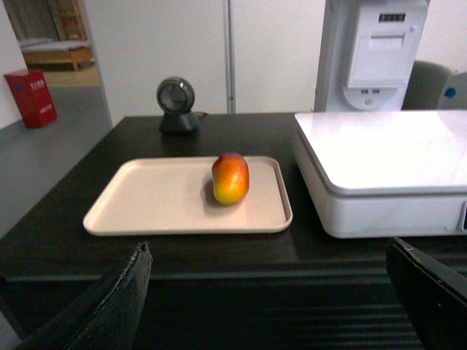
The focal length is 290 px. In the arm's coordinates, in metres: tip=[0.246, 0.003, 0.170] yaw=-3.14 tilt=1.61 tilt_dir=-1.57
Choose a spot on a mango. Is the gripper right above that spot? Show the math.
Mango: pixel (230, 179)
Where the gripper would land: below the picture
Error right in the picture ~ -0.025 m
Error up in the picture ~ 0.316 m
Picture right, in the arm's axes = (cos(yaw), sin(yaw)) = (cos(-3.14), sin(-3.14)) = (-1.000, -0.002)
Picture up, in the arm's axes = (-sin(yaw), cos(yaw)) = (0.002, -1.000)
Move = error right * picture right + error up * picture up = -0.025 * (-1.000, -0.002) + 0.316 * (0.002, -1.000) = (0.026, -0.316) m
Goal = tip + move = (0.246, 0.003) + (0.026, -0.316) = (0.272, -0.313) m
Distance to move = sqrt(0.026**2 + (-0.316)**2) = 0.317 m
Lined up (within 0.02 m)? 0.317 >= 0.02, so no
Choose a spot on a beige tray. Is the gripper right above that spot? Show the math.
Beige tray: pixel (145, 208)
Where the gripper would land: below the picture
Error right in the picture ~ -0.160 m
Error up in the picture ~ 0.314 m
Picture right, in the arm's axes = (cos(yaw), sin(yaw)) = (cos(-3.14), sin(-3.14)) = (-1.000, -0.002)
Picture up, in the arm's axes = (-sin(yaw), cos(yaw)) = (0.002, -1.000)
Move = error right * picture right + error up * picture up = -0.160 * (-1.000, -0.002) + 0.314 * (0.002, -1.000) = (0.161, -0.314) m
Goal = tip + move = (0.246, 0.003) + (0.161, -0.314) = (0.407, -0.311) m
Distance to move = sqrt(0.161**2 + (-0.314)**2) = 0.353 m
Lined up (within 0.02 m)? 0.353 >= 0.02, so no
